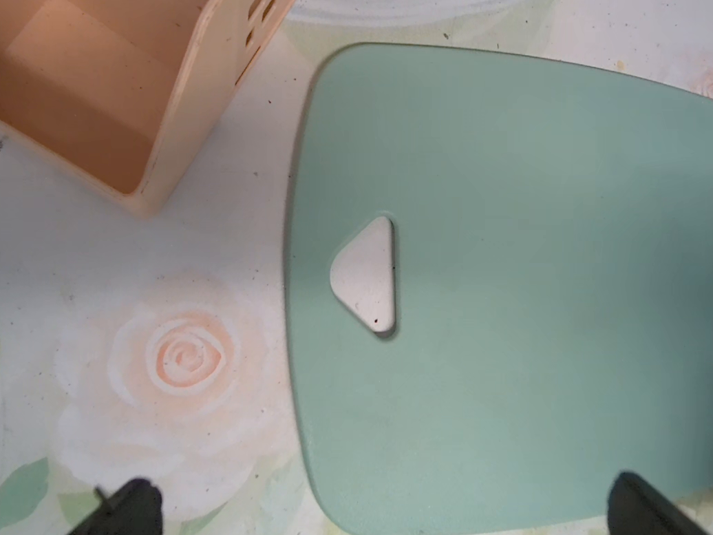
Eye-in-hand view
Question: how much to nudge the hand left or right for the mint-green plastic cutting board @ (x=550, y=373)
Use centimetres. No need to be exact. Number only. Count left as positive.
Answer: -9

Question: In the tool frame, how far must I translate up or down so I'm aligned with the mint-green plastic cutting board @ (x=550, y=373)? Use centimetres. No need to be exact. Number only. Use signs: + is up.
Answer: -11

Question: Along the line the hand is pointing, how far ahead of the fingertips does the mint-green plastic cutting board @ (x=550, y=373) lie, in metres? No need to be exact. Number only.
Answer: 0.13

